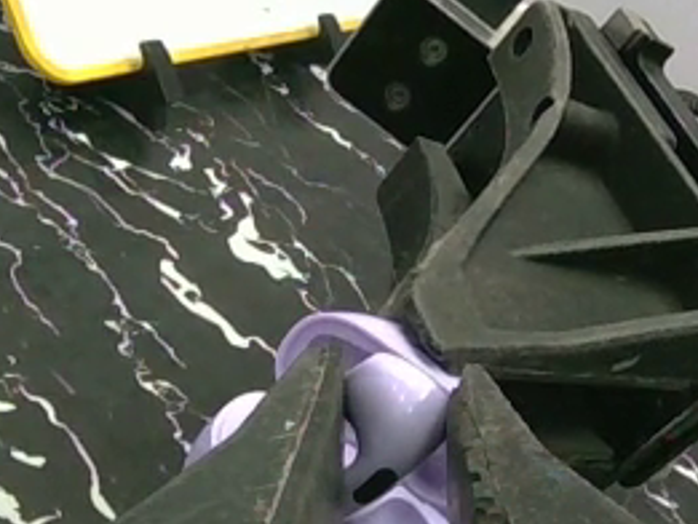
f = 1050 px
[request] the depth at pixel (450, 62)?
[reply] approx. 30 cm
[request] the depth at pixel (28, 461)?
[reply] approx. 34 cm
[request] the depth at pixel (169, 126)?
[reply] approx. 52 cm
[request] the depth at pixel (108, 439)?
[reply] approx. 36 cm
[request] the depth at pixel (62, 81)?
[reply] approx. 46 cm
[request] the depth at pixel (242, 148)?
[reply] approx. 53 cm
